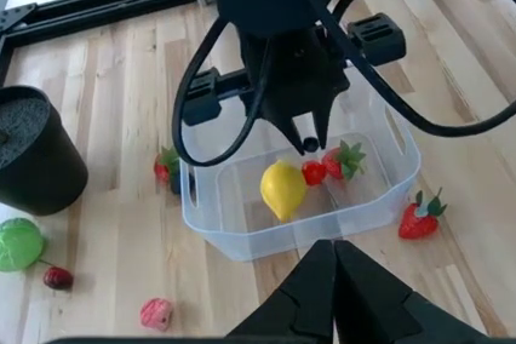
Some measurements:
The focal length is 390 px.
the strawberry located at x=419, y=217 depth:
34.8 centimeters
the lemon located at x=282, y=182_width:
4.4 centimeters
